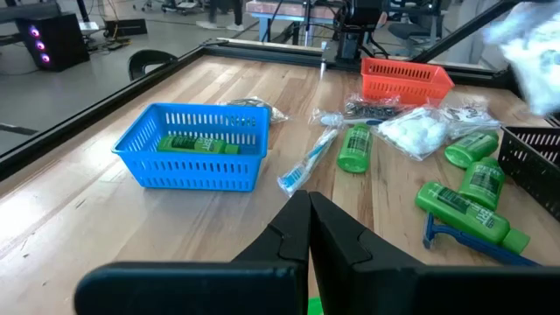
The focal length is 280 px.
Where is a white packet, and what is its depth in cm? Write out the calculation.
Location: (415, 131)
Edge pixels: (393, 146), (445, 119)
Span in the image = √((445 - 393)² + (146 - 119)²) = 59 px
Physical span ≈ 8.4 cm
Depth = focal length × physical span / span in the image = 280 × 8.4 / 59 = 39.9 cm
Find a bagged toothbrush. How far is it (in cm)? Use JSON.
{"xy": [294, 178], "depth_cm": 32.5}
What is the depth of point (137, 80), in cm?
53.4
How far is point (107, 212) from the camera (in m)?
0.290
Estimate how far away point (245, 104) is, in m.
0.476
